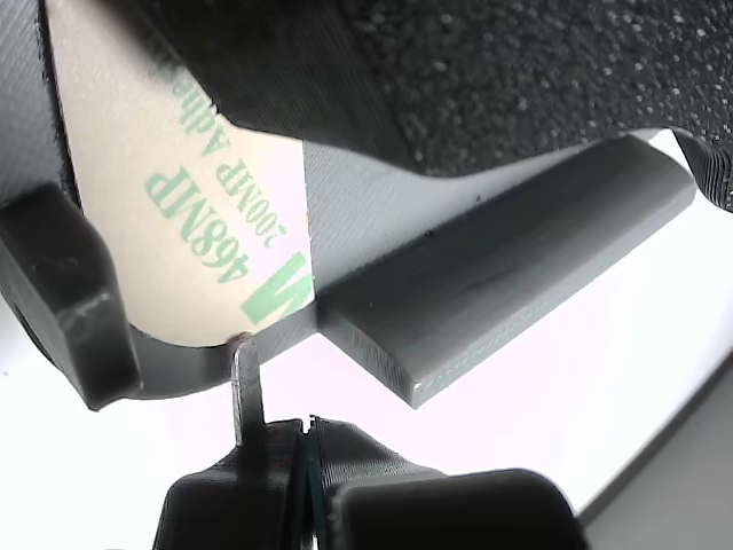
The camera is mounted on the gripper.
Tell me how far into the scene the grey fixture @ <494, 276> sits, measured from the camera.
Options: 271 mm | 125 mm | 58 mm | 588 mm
125 mm

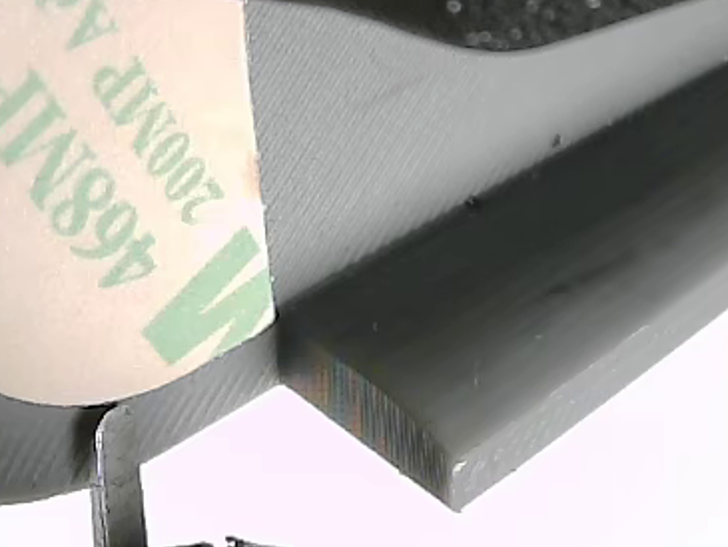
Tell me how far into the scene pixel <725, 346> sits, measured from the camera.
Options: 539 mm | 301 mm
301 mm

